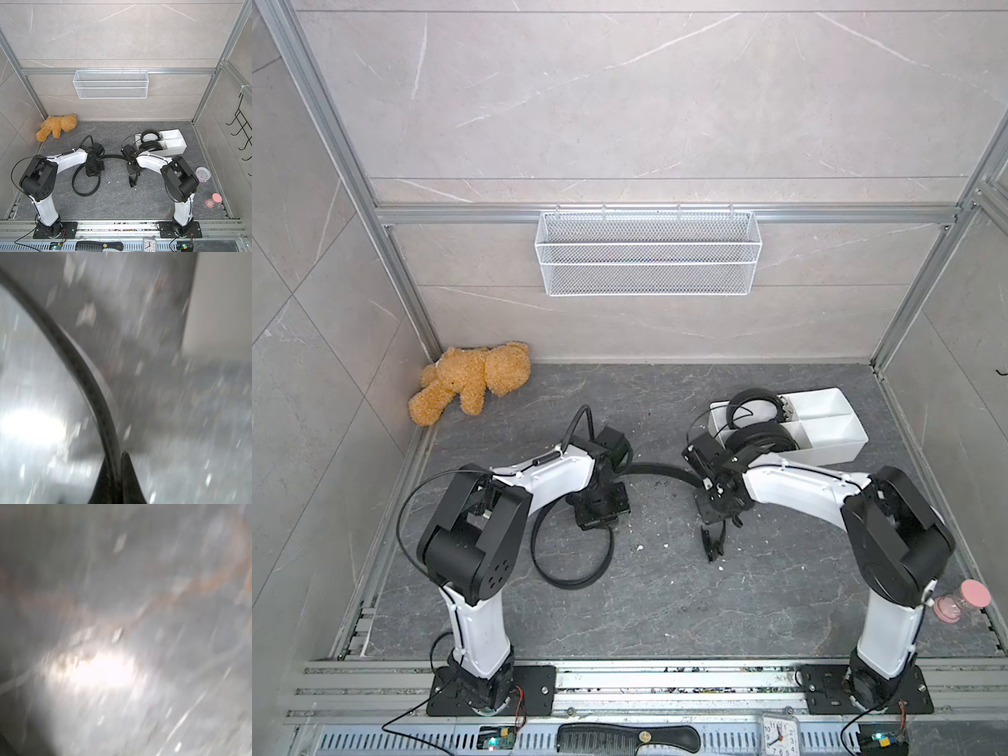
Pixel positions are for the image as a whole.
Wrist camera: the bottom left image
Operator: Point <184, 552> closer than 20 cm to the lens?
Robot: yes
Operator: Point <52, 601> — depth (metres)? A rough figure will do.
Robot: 0.07 m, roughly.
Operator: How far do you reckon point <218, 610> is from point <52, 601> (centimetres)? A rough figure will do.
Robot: Roughly 4 cm in a straight line.
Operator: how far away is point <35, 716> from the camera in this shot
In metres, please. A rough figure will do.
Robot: It's 0.08 m away.
